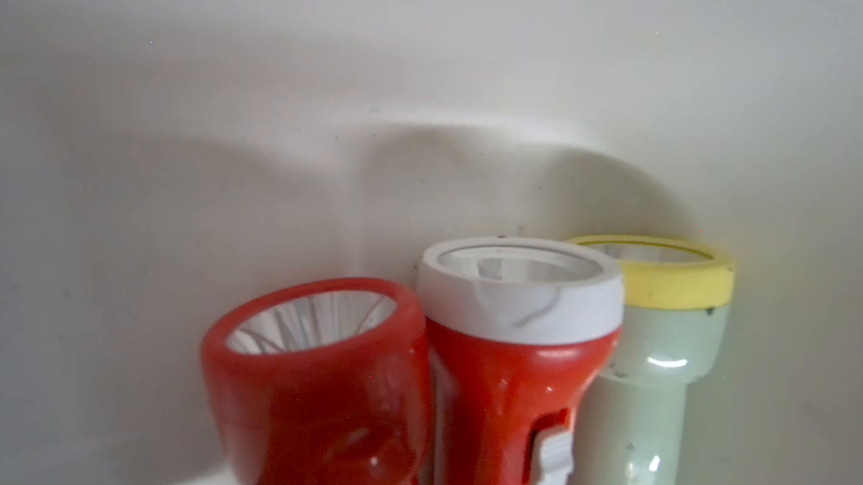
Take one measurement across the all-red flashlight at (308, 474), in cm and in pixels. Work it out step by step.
Actual span ≈ 3.4 cm
Endpoints: (238, 481), (421, 465)
Span in the image = sqrt((421 - 238)^2 + (481 - 465)^2) = 184 px
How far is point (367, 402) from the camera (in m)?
0.073
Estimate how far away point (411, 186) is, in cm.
11.0
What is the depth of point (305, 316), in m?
0.095
